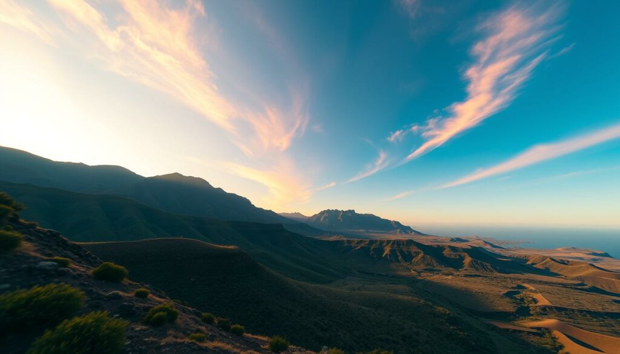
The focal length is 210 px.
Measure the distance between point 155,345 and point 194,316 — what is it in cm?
755

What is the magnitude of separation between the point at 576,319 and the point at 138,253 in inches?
4902

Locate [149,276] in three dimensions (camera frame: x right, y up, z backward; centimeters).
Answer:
(-2573, -1595, -3450)

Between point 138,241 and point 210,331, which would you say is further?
point 138,241

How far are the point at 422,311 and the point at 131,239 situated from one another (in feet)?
320

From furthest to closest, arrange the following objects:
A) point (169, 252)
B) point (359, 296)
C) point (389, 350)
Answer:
point (359, 296) > point (169, 252) > point (389, 350)

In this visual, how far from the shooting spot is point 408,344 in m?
32.8

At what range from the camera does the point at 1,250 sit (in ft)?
39.4

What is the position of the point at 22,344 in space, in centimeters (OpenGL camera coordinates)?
(-1035, -602, -773)

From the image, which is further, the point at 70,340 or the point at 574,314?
the point at 574,314

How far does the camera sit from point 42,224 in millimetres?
74875

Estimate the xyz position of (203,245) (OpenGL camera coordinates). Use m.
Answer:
(-23.89, -15.29, -48.00)

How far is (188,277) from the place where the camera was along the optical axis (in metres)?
35.4

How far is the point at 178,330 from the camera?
43.9 feet

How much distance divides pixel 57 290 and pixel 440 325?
57403 millimetres

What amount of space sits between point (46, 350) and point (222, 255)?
127 ft

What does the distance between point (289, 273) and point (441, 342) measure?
51674mm

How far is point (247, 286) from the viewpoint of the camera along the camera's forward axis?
3669cm

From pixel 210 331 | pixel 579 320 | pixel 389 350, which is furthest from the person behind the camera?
pixel 579 320

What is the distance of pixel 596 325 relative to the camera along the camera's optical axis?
64.8 m

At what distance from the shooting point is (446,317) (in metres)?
47.5

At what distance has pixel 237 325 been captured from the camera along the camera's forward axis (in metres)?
17.8

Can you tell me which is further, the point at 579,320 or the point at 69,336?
the point at 579,320
